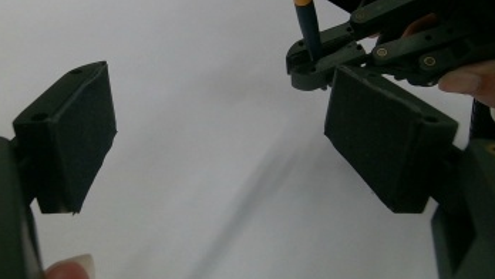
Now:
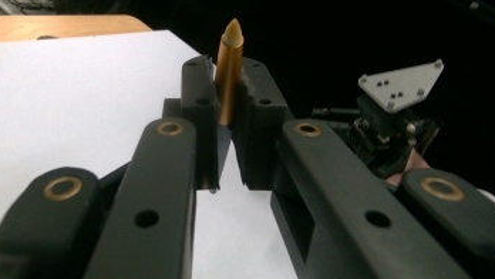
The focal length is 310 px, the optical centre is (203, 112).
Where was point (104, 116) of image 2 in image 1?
[131, 22]
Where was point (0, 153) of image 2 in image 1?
[21, 69]
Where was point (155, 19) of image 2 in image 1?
out of view
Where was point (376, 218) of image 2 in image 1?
on the gripper
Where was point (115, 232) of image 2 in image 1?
on the gripper
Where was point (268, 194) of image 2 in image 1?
[326, 96]
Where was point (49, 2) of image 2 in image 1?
out of view
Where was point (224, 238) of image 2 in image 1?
[276, 146]
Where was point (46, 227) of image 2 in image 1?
on the gripper
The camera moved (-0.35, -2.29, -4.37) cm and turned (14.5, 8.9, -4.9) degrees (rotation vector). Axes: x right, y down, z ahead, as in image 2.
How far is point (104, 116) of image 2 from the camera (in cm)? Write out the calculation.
Same point in image 1: (131, 22)
Lens distortion: small
With the camera's turn undone = (131, 22) rotated by (-14.5, -8.9, 4.9) degrees = (87, 93)
Disparity in y = 93 - 116 = -23 px
Pixels from centre = 93 - 112 = -19 px
Depth = (focal length * move down - pixels from centre * move ahead) / disparity = (310 * (-2.29) - (-19) * (-4.37)) / (-23) = (-709.9 - 83.03) / (-23) = -792.93 / (-23) = 34.5 cm
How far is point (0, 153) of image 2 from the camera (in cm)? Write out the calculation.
Same point in image 1: (21, 69)
Lens distortion: small
With the camera's turn undone = (21, 69) rotated by (-14.5, -8.9, 4.9) degrees = (-47, 128)
Disparity in x = -47 - 0 = -47 px
Pixels from centre = -47 - 203 = -250 px
Depth = (focal length * move right - pixels from centre * move ahead) / disparity = (310 * (-0.35) - (-250) * (-4.37)) / (-47) = (-108.5 - 1092.5) / (-47) = -1201 / (-47) = 25.6 cm
